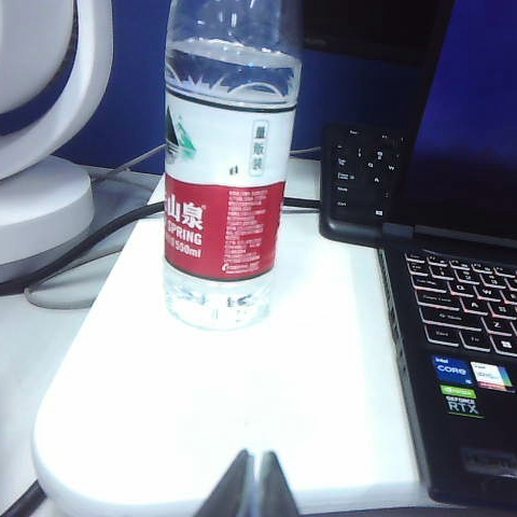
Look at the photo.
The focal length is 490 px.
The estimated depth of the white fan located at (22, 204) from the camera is 37.6 centimeters.
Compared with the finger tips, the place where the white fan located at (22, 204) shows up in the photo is higher.
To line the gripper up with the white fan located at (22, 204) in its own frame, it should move 21.0 centimeters left and 6.5 centimeters down.
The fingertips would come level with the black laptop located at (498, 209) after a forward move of 28.6 centimeters.
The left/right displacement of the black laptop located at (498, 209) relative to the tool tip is 15.5 centimeters right.
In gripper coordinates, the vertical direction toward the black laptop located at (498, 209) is down.
